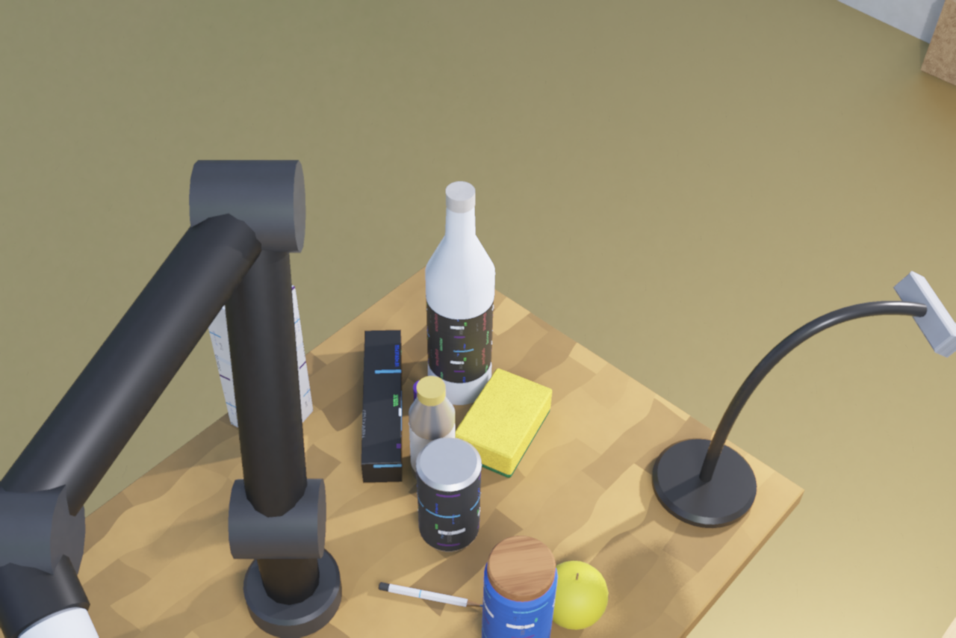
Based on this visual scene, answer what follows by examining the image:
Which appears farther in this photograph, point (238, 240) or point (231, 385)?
point (231, 385)

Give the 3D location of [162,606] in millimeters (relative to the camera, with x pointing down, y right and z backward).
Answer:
(296, -324, -1165)

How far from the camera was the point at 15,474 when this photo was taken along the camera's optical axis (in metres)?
0.79

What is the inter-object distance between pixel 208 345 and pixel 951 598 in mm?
1502

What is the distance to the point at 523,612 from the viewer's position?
103.3 cm

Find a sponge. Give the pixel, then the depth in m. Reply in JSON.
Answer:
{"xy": [505, 420], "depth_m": 1.285}

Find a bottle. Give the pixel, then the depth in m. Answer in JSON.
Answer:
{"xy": [460, 302], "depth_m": 1.223}

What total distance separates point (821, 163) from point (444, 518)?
194.5 centimetres

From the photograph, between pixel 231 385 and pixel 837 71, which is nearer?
pixel 231 385

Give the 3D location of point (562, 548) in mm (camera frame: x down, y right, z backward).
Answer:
(247, 91, -1219)

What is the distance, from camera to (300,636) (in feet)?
3.74

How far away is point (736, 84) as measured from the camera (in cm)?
301.4

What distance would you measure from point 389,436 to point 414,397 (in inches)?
3.13

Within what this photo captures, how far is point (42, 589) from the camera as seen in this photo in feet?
2.50

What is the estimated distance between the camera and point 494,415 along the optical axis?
1.29 metres

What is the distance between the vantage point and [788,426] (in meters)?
2.24

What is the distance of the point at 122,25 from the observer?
316.3 cm

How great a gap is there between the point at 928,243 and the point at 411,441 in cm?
178.9

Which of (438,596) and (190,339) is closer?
(190,339)
